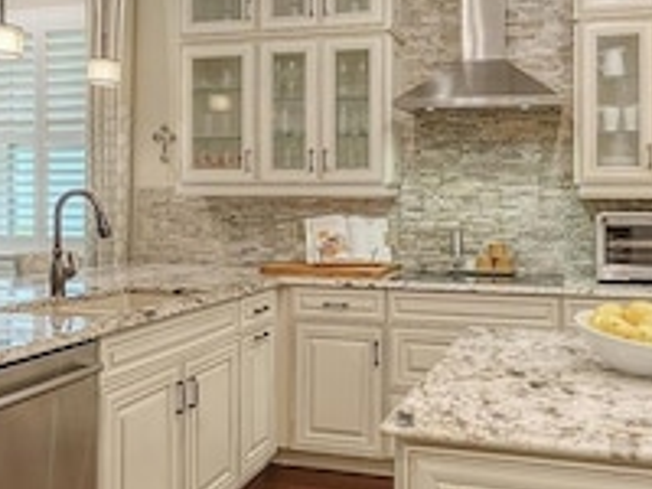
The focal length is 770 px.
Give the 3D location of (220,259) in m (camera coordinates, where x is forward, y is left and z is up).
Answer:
(4.64, 0.61, -0.07)

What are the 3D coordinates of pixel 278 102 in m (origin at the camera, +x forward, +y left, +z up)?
(4.16, 0.24, 0.78)

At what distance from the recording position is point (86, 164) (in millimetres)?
4902

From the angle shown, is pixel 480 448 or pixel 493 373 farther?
pixel 493 373

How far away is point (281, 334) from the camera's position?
385 cm

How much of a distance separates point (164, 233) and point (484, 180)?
1963 mm

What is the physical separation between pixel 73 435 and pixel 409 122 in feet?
8.61

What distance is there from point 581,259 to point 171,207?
7.98 ft

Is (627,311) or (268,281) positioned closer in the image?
(627,311)

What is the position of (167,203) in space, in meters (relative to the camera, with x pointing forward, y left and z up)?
(4.74, 0.95, 0.26)

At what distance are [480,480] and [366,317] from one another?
2418 mm

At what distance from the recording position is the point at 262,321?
3.65 meters

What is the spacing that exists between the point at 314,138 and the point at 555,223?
4.47 feet

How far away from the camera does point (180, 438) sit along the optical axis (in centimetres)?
290

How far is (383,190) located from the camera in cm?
407

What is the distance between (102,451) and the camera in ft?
7.91

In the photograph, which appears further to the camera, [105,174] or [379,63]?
[105,174]

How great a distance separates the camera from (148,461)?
2678 millimetres

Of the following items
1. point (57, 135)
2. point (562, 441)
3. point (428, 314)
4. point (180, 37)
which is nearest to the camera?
point (562, 441)

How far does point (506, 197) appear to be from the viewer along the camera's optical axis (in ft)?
13.4

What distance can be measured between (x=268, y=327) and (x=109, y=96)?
1901 mm

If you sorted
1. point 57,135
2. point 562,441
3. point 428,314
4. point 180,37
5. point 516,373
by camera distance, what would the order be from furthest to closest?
1. point 57,135
2. point 180,37
3. point 428,314
4. point 516,373
5. point 562,441

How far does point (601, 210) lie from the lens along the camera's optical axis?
3.95 m
